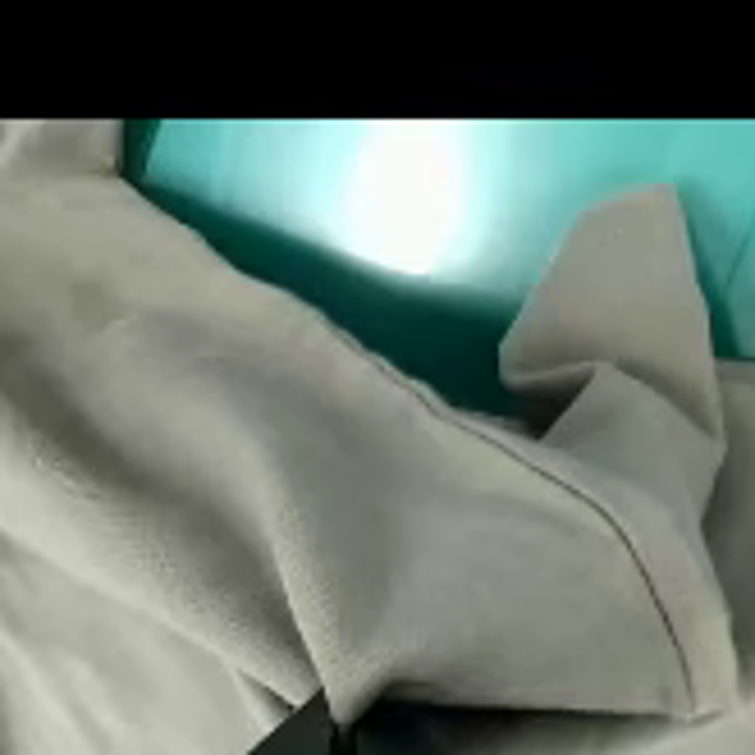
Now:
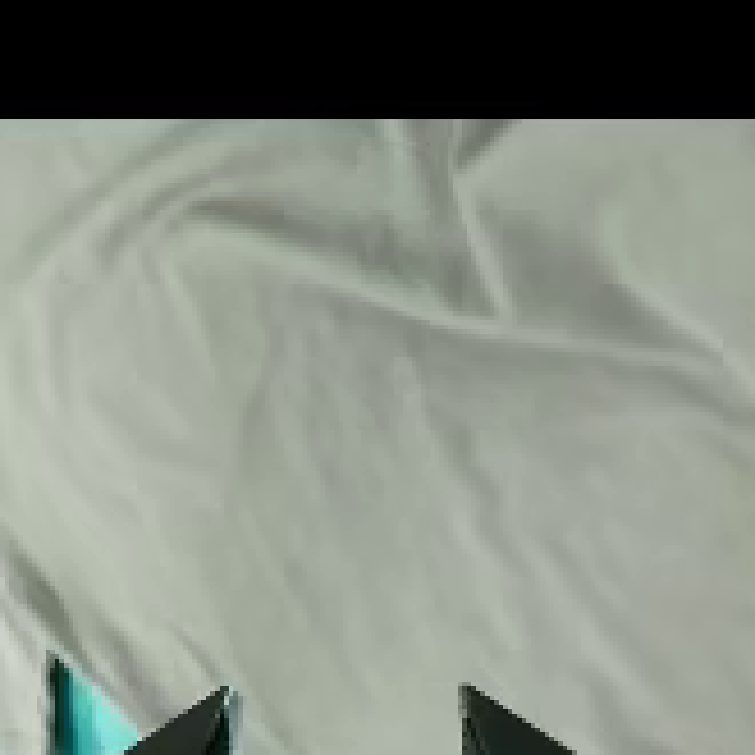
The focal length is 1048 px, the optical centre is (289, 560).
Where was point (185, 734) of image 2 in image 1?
on the gripper
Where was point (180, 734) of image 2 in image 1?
on the gripper
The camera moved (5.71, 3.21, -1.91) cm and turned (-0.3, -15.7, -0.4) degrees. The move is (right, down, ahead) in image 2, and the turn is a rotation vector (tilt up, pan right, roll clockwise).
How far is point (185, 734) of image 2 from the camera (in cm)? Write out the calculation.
Same point in image 1: it moves with the camera, so can't triangulate
Depth by eye: about 14.7 cm
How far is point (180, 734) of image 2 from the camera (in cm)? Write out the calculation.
Same point in image 1: it moves with the camera, so can't triangulate
Depth by eye: about 14.7 cm
